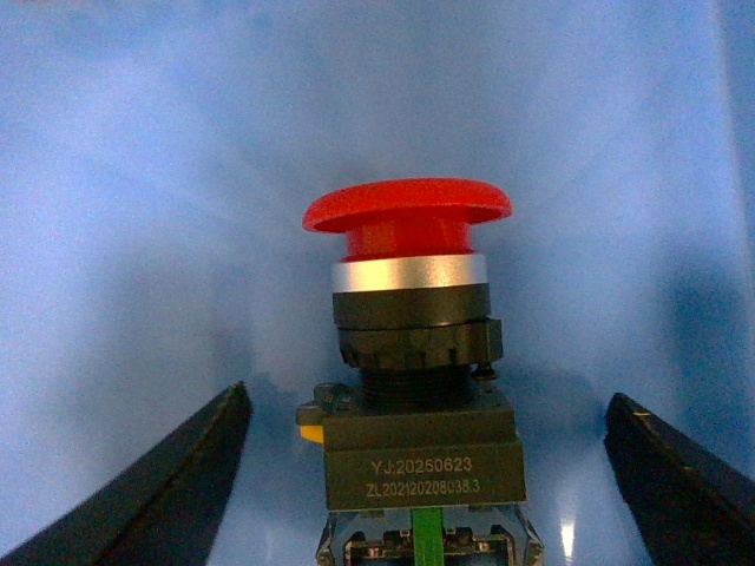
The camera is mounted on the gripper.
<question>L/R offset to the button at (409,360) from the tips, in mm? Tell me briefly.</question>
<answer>My estimate is 4mm to the left.</answer>
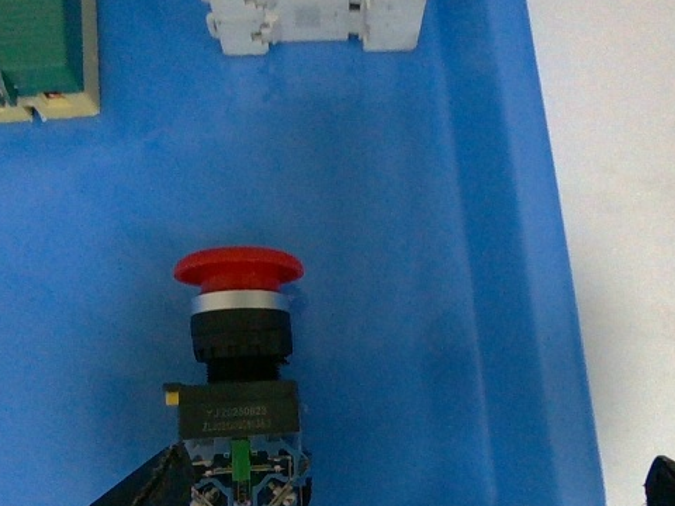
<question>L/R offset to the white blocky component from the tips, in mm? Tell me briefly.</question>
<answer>My estimate is 26mm to the left.</answer>
